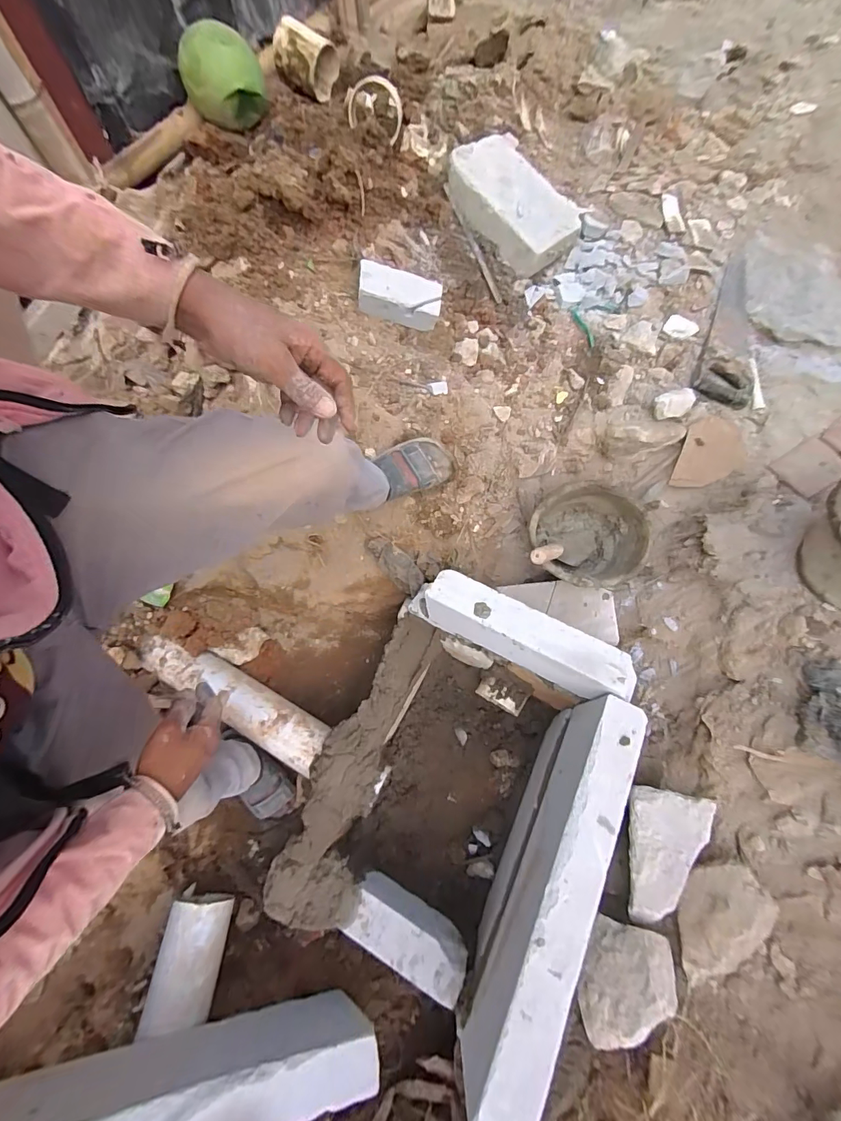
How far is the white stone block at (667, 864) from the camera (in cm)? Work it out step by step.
Endpoints: (674, 792), (647, 925)
Real size ≈ 23.0 cm
Size in pixels = √((674 - 647)² + (925 - 792)²) = 136 px
Focal length ≈ 420 px
Distance = focal length · real size / size in pixels = 420 · 23.0 / 136 = 71.0 cm
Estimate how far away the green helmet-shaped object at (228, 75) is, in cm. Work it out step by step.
Endpoints: (222, 23), (222, 128)
Real size ≈ 26.7 cm
Size in pixels = 128 - 23 = 105 px
Distance = focal length · real size / size in pixels = 420 · 26.7 / 105 = 106.8 cm
